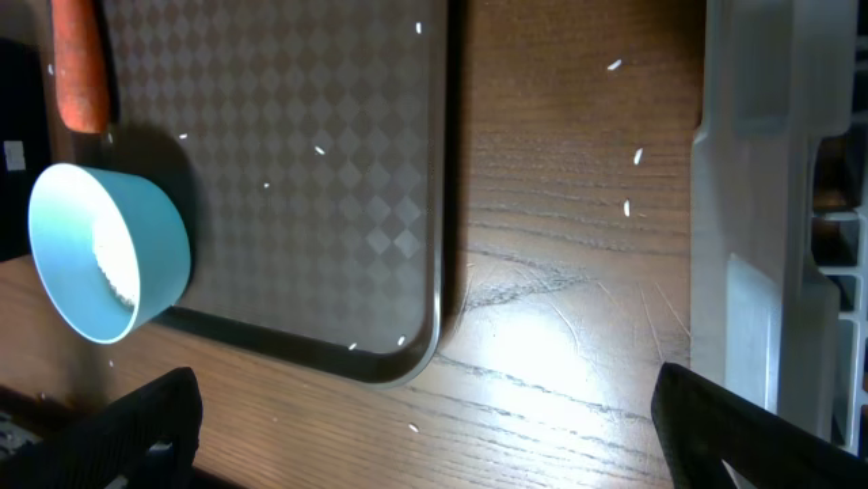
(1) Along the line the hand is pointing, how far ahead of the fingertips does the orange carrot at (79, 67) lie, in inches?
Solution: 9.5
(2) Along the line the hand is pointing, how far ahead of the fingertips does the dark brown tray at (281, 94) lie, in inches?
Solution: 7.5
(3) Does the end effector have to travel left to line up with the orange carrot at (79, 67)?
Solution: Yes.
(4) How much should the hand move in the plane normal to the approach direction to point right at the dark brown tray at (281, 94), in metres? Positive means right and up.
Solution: (-0.086, 0.044)
